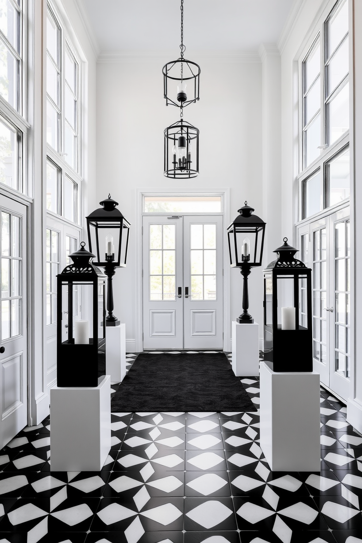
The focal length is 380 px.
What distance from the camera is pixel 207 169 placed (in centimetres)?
634

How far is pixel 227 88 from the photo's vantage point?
635 centimetres

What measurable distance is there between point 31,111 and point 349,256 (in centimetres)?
327

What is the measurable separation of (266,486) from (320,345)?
2.57m

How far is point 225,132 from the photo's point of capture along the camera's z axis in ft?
20.8

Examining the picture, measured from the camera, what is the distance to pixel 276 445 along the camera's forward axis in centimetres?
246

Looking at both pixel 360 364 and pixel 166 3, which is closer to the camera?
pixel 360 364

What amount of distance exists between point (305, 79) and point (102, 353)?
15.7ft

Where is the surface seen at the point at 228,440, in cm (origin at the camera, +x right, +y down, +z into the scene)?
(37, 133, 297)

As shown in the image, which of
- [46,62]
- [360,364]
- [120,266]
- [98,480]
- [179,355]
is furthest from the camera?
[179,355]

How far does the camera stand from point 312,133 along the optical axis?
199 inches

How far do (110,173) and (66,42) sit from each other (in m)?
1.94

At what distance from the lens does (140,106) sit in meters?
6.32

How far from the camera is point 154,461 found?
266cm

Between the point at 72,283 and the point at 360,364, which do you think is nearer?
the point at 72,283

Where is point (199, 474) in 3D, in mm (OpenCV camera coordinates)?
(123, 1329, 2473)

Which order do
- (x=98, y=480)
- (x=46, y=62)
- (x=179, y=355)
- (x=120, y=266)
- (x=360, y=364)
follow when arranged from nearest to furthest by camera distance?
1. (x=98, y=480)
2. (x=360, y=364)
3. (x=46, y=62)
4. (x=120, y=266)
5. (x=179, y=355)

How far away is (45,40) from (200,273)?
12.9ft

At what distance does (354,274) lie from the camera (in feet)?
10.8

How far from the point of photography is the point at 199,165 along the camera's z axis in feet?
20.9

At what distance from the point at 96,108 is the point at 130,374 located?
14.4 feet

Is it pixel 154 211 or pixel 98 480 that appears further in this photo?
pixel 154 211

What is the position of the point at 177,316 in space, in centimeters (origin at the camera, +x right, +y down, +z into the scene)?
(-6, 77, 641)
